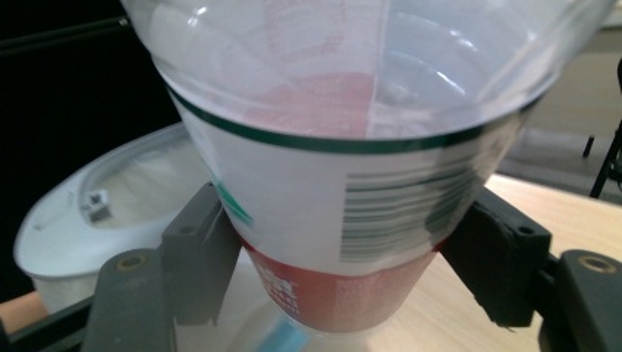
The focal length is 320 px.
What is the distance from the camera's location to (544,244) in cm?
6.9

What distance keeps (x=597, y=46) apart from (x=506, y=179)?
123.6cm

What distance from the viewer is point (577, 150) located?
5.785 feet

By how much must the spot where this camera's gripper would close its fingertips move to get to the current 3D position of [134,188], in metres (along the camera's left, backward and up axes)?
(0.168, -0.174, -0.005)

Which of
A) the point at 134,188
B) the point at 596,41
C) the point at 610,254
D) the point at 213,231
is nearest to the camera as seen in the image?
the point at 213,231

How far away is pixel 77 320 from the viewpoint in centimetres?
6.0

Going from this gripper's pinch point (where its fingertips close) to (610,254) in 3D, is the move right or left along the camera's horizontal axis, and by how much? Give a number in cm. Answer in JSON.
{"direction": "right", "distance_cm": 33.8}

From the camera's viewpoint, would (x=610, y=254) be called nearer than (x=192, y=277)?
No

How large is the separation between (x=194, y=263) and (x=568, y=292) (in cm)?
7.5

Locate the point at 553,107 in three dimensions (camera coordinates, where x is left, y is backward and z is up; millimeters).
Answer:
(-1156, -1503, 323)

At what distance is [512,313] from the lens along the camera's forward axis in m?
0.074

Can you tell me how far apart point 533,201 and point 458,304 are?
0.228m

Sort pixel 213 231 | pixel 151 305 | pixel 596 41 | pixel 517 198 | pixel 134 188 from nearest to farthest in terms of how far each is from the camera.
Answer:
pixel 151 305 < pixel 213 231 < pixel 134 188 < pixel 517 198 < pixel 596 41

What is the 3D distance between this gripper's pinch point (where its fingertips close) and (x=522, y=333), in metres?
0.322

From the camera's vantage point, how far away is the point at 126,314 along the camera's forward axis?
0.170 ft

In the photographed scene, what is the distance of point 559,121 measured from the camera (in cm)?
150.9

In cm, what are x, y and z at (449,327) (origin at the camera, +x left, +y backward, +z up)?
(-14.7, -33.4, -16.1)

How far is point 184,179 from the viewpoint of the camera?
0.315 m

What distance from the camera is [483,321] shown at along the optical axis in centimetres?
33.1

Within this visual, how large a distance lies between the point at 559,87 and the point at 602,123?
23.3cm

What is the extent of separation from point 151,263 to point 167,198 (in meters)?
0.262

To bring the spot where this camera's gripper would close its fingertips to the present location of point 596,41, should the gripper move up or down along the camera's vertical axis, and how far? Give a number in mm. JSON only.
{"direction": "up", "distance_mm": 545}

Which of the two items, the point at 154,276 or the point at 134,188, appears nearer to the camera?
the point at 154,276

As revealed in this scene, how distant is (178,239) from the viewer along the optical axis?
70mm

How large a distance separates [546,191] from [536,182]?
1.369 m

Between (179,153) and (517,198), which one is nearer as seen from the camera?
(179,153)

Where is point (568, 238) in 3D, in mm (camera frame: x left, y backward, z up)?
(-326, -399, -79)
